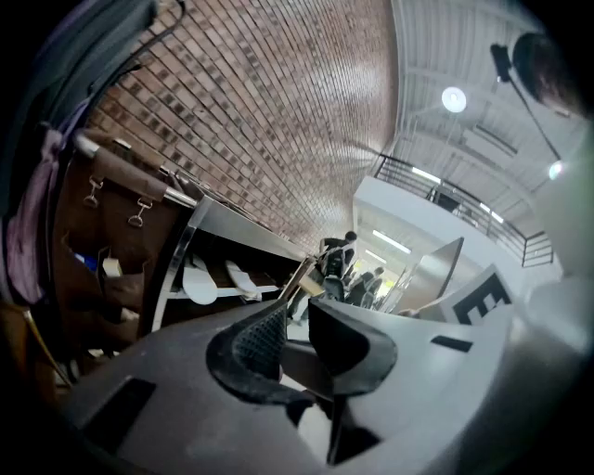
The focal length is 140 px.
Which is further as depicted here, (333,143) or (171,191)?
(333,143)

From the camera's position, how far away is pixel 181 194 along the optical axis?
236 millimetres

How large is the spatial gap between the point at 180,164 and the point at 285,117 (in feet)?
2.442

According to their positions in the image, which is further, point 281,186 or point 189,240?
point 281,186

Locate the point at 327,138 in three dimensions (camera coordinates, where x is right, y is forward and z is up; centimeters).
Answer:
(30.3, 125.8, 99.9)

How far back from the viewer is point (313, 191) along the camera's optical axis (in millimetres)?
1571

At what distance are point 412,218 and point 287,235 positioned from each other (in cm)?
249.6

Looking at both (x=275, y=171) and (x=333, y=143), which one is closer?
(x=275, y=171)

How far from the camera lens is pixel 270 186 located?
107.1 centimetres

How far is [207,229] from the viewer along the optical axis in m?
0.311

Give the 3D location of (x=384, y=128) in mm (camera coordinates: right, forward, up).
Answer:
(1948, 2378, 2403)

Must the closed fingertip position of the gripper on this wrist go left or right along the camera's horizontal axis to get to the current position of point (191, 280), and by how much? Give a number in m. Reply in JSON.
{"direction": "left", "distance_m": 0.369}

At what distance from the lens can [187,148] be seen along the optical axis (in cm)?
51.7

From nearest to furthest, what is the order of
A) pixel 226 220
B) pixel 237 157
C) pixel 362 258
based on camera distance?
pixel 226 220 < pixel 237 157 < pixel 362 258

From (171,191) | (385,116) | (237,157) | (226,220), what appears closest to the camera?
(171,191)

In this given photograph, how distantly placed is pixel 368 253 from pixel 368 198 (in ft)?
8.841

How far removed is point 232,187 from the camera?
0.828m

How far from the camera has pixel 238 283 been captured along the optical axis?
1.924 feet

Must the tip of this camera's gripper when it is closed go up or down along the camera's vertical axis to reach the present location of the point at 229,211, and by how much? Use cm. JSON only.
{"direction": "up", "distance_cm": 11.6}

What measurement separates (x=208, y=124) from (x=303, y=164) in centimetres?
85.8

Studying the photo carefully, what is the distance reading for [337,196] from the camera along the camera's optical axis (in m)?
2.189

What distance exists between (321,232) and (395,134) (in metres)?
3.795

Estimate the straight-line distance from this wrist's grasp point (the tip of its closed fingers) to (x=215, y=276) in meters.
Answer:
0.595

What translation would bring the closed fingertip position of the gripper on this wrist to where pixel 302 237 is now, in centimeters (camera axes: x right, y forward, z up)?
(5.3, 182.8, 3.1)

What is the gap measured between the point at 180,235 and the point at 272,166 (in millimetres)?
884

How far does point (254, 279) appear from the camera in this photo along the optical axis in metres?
0.795

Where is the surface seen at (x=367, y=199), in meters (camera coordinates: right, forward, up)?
(1.450, 2.706, 0.745)
